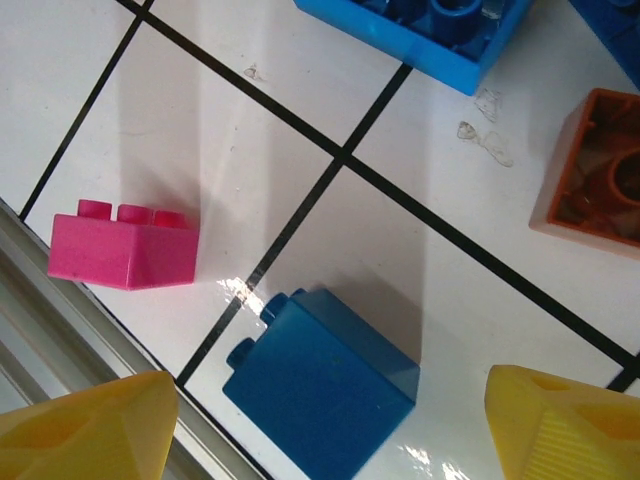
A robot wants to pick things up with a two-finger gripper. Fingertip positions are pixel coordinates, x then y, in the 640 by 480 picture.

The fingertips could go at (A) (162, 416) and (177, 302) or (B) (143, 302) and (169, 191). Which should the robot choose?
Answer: B

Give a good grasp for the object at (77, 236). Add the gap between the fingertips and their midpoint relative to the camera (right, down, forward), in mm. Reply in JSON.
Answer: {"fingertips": [[134, 339], [164, 148]], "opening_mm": 68, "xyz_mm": [-59, 0, 137]}

